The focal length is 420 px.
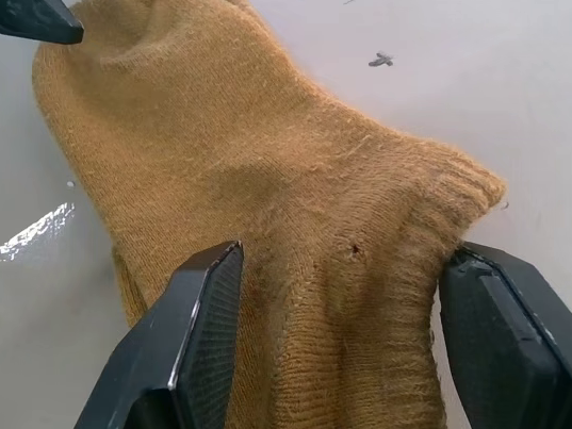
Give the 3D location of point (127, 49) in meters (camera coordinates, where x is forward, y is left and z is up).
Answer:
(0.148, 0.056, 0.058)

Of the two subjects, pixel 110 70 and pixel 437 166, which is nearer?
pixel 437 166

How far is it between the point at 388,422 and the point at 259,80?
0.329ft

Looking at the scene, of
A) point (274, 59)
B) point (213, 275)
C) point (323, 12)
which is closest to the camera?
point (213, 275)

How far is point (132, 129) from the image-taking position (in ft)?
0.45

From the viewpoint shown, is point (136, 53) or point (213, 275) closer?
point (213, 275)

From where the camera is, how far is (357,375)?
3.33 inches

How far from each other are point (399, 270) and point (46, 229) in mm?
113

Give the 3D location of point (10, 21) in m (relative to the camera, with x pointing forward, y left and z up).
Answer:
(0.123, 0.080, 0.056)

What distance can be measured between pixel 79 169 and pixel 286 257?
0.07 m

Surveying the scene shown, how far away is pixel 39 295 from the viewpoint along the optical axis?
0.13 metres

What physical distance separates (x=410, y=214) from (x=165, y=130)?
0.08m

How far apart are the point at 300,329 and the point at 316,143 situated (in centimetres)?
5.2

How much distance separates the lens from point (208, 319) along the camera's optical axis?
0.07 m

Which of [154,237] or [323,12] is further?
[323,12]

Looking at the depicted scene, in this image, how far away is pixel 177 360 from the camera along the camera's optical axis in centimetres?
6.2

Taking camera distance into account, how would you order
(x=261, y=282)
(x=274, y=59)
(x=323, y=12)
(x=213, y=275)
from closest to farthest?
(x=213, y=275), (x=261, y=282), (x=274, y=59), (x=323, y=12)

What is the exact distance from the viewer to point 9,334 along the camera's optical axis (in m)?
0.12

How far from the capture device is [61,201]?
141 mm

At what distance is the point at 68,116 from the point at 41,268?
5.0 cm

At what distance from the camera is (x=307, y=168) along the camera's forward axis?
0.360 feet

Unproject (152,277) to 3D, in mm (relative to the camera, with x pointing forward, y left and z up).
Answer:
(110, 34, -16)

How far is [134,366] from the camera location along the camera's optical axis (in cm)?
6.2
